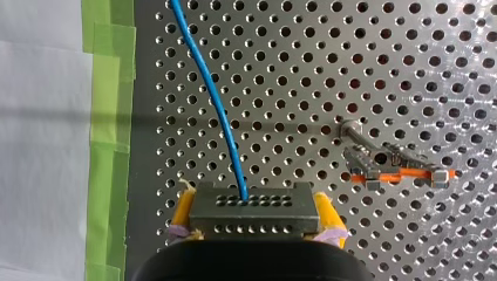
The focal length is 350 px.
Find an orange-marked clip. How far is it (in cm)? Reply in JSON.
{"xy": [414, 172], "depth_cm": 14.5}
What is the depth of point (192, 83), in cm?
31.5
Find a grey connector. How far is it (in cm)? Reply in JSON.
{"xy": [252, 206], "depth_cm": 11.7}
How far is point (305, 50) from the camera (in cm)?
29.6
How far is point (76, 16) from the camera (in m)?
0.322
